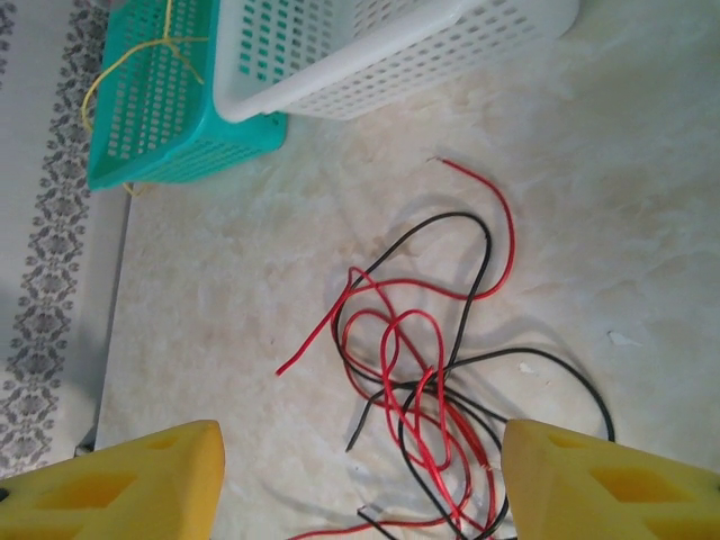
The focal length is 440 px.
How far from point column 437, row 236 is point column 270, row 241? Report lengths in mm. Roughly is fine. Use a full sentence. Point column 270, row 241 and point column 437, row 236 sit about 186 millimeters from each other.
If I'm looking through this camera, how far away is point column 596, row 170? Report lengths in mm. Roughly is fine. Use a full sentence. From where the picture was taken, point column 596, row 170 is about 244 millimeters away.
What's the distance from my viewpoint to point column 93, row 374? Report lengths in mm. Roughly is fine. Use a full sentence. Point column 93, row 374 is at a depth of 702 millimeters.
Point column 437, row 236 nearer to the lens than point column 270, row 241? yes
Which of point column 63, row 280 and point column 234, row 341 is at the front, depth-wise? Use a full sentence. When point column 63, row 280 and point column 234, row 341 are compared by distance to the camera, the closer is point column 234, row 341.
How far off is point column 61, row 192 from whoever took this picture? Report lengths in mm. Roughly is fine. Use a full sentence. The distance from the camera to point column 61, row 192 comes out to 675 millimeters.
